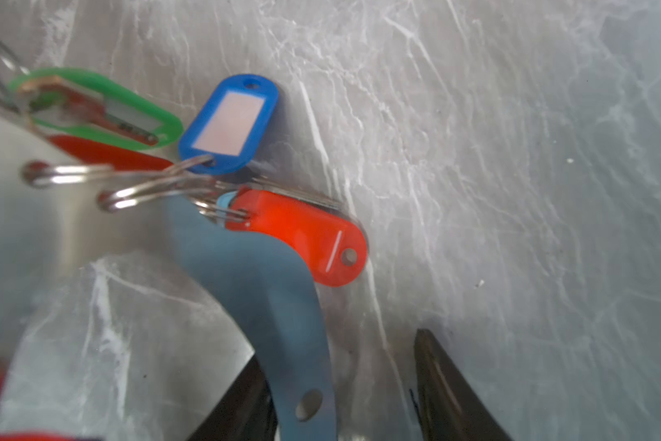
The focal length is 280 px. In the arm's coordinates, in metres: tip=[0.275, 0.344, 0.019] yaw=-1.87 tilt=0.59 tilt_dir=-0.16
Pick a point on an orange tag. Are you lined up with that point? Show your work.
Orange tag: pixel (327, 239)
Where the gripper would land: (347, 337)
Offset right in the picture: about -0.007 m
Offset up in the picture: about 0.032 m
Picture right, in the arm's axes = (cos(yaw), sin(yaw)) = (cos(-1.87), sin(-1.87)) = (-0.295, -0.956)
Picture up, in the arm's axes = (-sin(yaw), cos(yaw)) = (0.956, -0.295)
Move = offset right * picture right + offset up * picture up = -0.007 * (-0.295, -0.956) + 0.032 * (0.956, -0.295) = (0.033, -0.003) m
New position = tip + move = (0.275, 0.344) + (0.033, -0.003) = (0.308, 0.341) m
Distance to move = sqrt(0.033^2 + (-0.003)^2) = 0.033 m
Lined up (within 0.02 m)? 0.033 >= 0.02, so no
